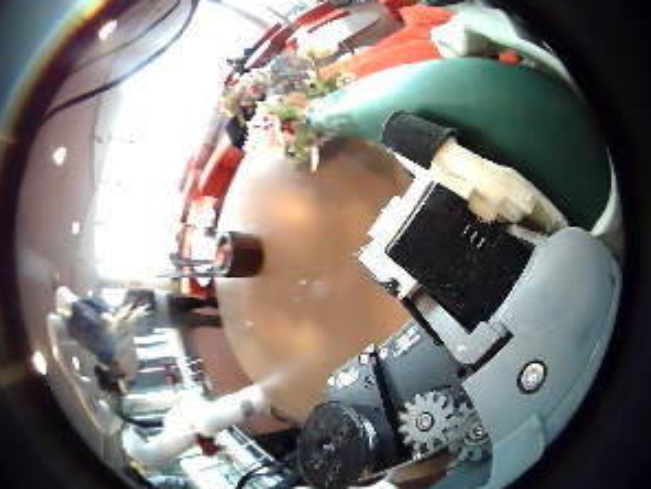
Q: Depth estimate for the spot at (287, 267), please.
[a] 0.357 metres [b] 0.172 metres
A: [a]
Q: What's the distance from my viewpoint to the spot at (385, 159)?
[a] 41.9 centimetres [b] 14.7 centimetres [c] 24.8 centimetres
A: [c]
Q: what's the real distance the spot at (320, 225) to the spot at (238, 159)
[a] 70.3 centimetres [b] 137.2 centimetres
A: [b]
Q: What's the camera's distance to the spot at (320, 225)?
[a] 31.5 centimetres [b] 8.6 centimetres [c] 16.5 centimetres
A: [a]
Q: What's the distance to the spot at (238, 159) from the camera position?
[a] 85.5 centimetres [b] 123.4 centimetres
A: [b]
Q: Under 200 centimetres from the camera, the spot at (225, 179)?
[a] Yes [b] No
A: [a]
